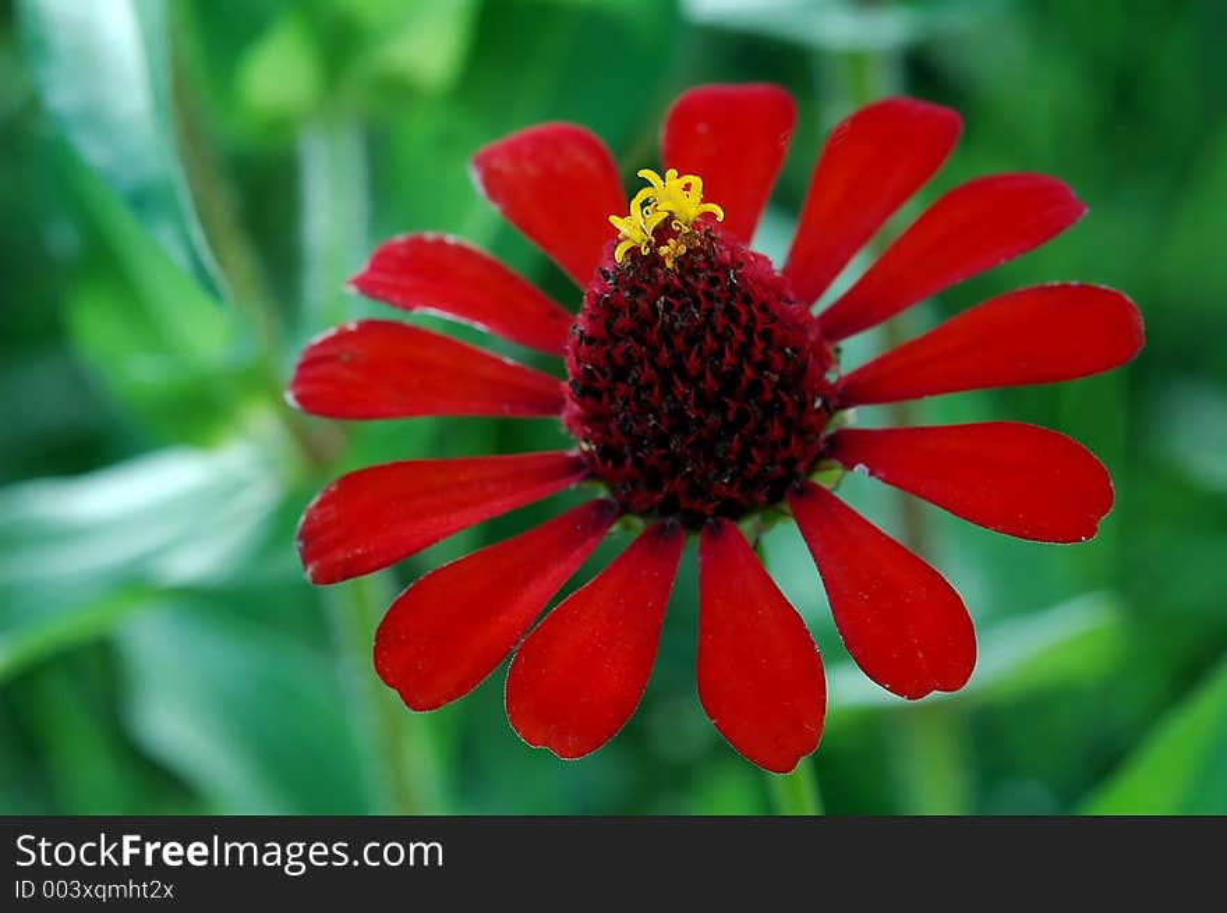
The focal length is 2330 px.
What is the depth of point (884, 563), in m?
0.157
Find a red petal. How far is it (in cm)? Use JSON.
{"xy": [1007, 344], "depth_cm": 16.3}
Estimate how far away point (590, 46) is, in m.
0.228
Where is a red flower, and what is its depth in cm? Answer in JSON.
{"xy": [702, 420], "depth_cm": 16.8}
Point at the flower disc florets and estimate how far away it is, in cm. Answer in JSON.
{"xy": [697, 381], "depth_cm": 16.8}
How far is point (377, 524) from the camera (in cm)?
16.2
